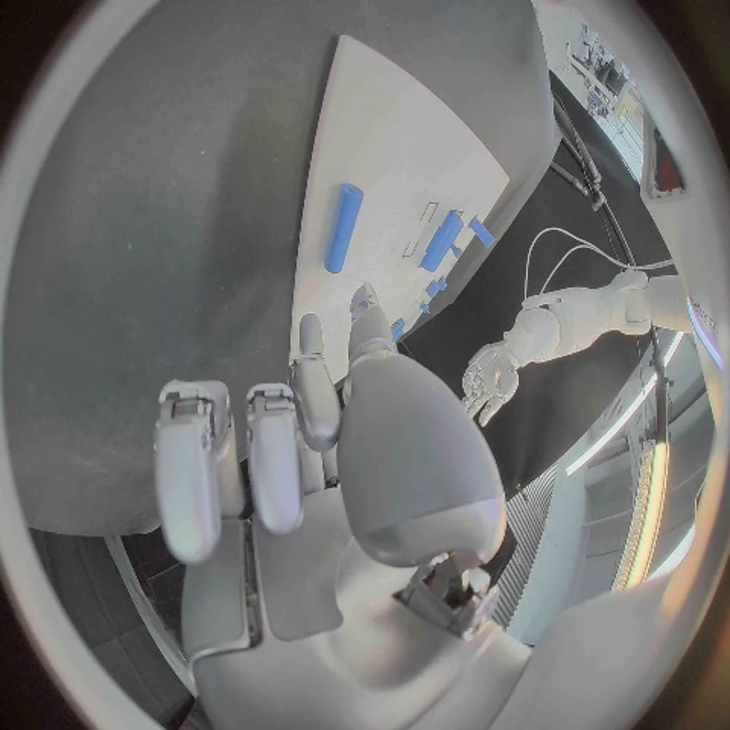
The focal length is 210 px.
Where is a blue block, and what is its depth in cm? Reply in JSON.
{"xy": [350, 198], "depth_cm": 10.1}
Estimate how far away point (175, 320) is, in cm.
9.1
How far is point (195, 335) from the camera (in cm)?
10.9
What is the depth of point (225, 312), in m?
0.118
